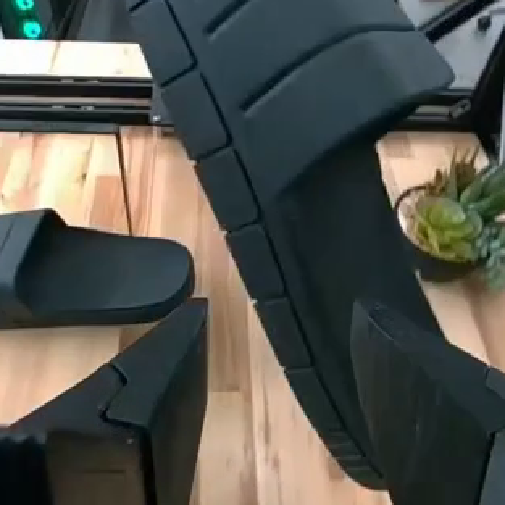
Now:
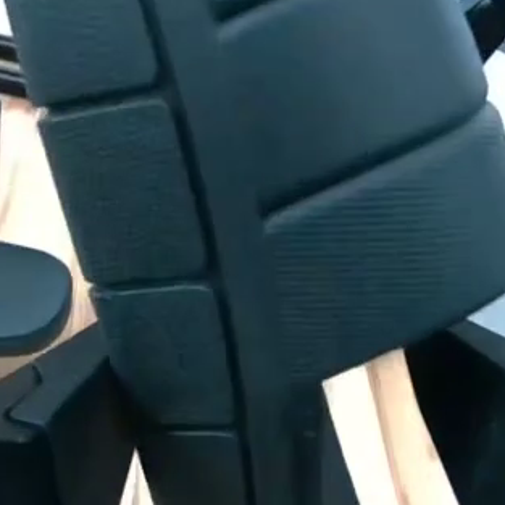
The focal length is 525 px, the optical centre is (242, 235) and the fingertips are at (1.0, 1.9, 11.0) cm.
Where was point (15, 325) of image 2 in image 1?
[153, 295]
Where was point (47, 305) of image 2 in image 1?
[175, 279]
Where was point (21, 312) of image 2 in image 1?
[156, 285]
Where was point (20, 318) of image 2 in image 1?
[156, 290]
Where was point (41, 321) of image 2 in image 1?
[171, 291]
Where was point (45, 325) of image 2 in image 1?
[175, 294]
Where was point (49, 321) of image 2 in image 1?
[177, 291]
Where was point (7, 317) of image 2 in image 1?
[147, 290]
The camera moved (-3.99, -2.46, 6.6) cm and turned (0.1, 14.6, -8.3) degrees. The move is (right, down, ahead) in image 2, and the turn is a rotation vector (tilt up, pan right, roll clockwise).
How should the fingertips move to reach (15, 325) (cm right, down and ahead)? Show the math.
Same point in image 1: (153, 295)
Lens distortion: small
Corrected for the turn = (153, 295) rotated by (-0.1, -14.6, 8.3) degrees = (-3, 276)
Shift in y = 276 - 325 = -49 px
Pixels from centre = 276 - 235 = 41 px
Depth = (focal length * move down - pixels from centre * move ahead) / shift = (525 * (-2.46) - 41 * 6.6) / (-49) = (-1291.5 - 270.6) / (-49) = -1562.1 / (-49) = 31.9 cm
Right of the camera = (x - centre x) * depth / focal length = (15 - 242) * 31.9 / 525 = -13.8 cm
Down from the camera = (y - centre y) * depth / focal length = (325 - 235) * 31.9 / 525 = 5.5 cm
From the fingertips = (right, down, depth) - fingertips = (-13.8, 5.5, 31.9) - (1.0, 1.9, 11.0) = (-14.8, 3.6, 20.9) cm
Would closing now pinch that exact spot? no
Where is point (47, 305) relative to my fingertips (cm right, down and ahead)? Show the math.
Same point in image 1: (175, 279)
Lens distortion: small
Corrected for the turn = (175, 279) rotated by (-0.1, -14.6, 8.3) degrees = (25, 262)
Shift in y = 262 - 305 = -43 px
Pixels from centre = 262 - 235 = 27 px
Depth = (focal length * move down - pixels from centre * move ahead) / shift = (525 * (-2.46) - 27 * 6.6) / (-43) = (-1291.5 - 178.2) / (-43) = -1469.7 / (-43) = 34.2 cm
Right of the camera = (x - centre x) * depth / focal length = (47 - 242) * 34.2 / 525 = -12.7 cm
Down from the camera = (y - centre y) * depth / focal length = (305 - 235) * 34.2 / 525 = 4.6 cm
From the fingertips = (right, down, depth) - fingertips = (-12.7, 4.6, 34.2) - (1.0, 1.9, 11.0) = (-13.7, 2.7, 23.2) cm
Would closing now pinch that exact spot? no
